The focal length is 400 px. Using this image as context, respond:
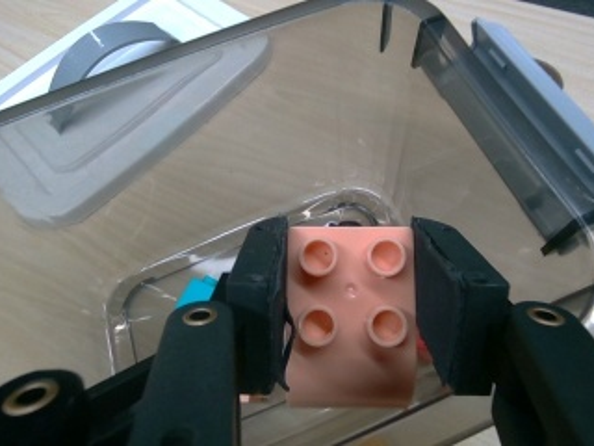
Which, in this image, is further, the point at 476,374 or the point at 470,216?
the point at 470,216

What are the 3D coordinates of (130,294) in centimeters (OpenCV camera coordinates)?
(-10.7, 4.6, 26.4)

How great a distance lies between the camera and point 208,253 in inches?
10.55

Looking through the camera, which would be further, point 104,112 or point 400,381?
point 104,112

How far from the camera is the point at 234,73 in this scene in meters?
0.182

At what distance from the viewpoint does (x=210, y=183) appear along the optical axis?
0.240m

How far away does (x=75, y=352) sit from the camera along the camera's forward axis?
0.831 feet

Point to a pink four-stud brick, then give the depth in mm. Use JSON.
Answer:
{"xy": [349, 314], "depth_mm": 92}

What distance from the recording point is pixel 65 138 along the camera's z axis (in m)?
0.179

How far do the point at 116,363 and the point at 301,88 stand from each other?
19.3cm

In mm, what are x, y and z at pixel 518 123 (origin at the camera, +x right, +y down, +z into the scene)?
(74, -33, 131)

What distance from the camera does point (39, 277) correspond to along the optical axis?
0.233 metres

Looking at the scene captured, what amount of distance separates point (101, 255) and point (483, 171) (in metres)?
0.226

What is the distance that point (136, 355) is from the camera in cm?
24.7

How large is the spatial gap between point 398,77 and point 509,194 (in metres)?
0.078

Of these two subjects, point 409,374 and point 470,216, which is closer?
point 409,374

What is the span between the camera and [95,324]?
0.851 ft

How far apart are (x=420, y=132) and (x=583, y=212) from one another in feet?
0.300
